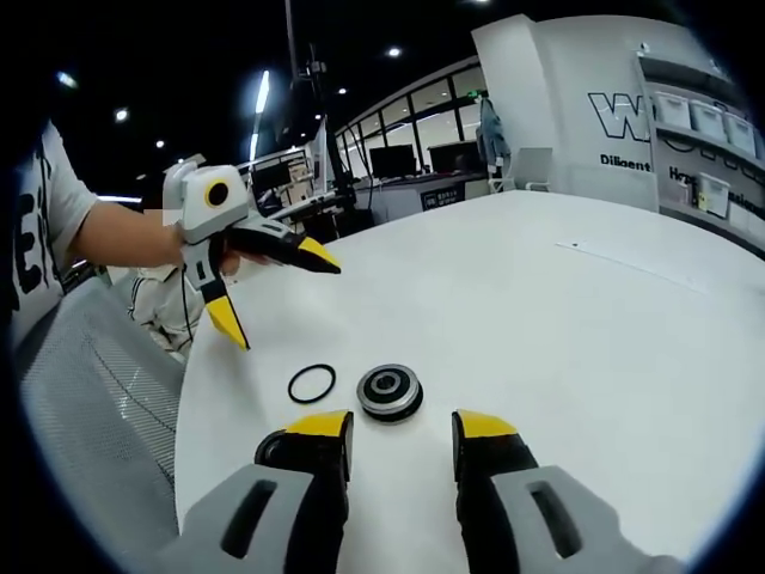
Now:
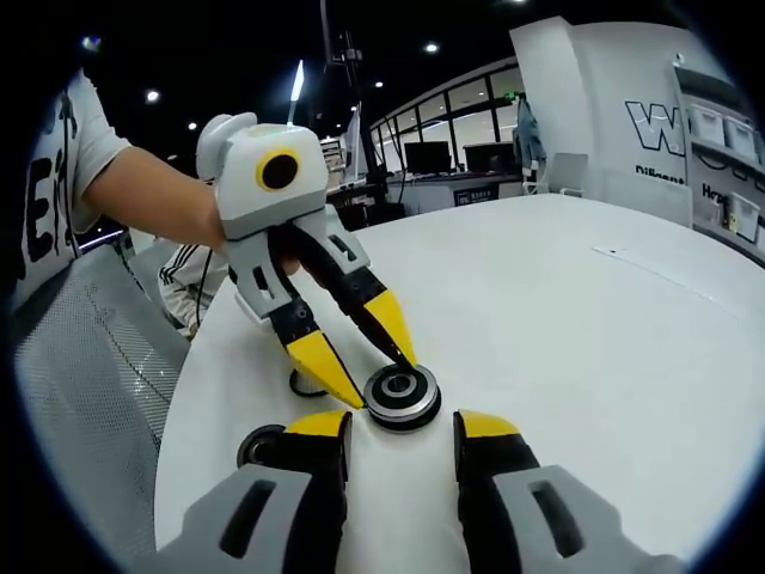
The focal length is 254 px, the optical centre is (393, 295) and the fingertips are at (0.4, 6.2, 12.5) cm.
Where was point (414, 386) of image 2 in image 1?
[398, 383]
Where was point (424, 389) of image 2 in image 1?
[407, 385]
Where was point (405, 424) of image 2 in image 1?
[392, 416]
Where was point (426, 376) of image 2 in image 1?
[408, 373]
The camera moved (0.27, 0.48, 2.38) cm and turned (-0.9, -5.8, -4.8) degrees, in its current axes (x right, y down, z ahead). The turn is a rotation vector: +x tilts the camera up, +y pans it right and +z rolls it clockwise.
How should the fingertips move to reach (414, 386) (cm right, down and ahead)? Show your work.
In image 1: (398, 383)
Lens distortion: small
With the camera's turn undone = (398, 383) rotated by (0.9, 5.8, 4.8) degrees = (416, 380)
Shift in y = 380 - 386 = -6 px, too small to triangulate
Depth by eye ≈ 13.1 cm
Right of the camera ≈ 1.1 cm
Down from the camera ≈ 5.0 cm
Offset = (right, down, depth) - fingertips = (1.1, 5.0, 13.1) - (0.4, 6.2, 12.5) = (0.7, -1.2, 0.6) cm
Between the fingers? maybe
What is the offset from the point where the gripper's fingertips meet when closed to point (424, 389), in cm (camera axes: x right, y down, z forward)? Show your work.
In image 1: (407, 385)
Lens distortion: small
With the camera's turn undone = (407, 385) rotated by (0.9, 5.8, 4.8) degrees = (425, 383)
Shift in y = 383 - 389 = -6 px, too small to triangulate
Depth by eye ≈ 13.1 cm
Right of the camera ≈ 1.7 cm
Down from the camera ≈ 5.1 cm
Offset = (right, down, depth) - fingertips = (1.7, 5.1, 13.1) - (0.4, 6.2, 12.5) = (1.3, -1.1, 0.6) cm
Between the fingers? maybe
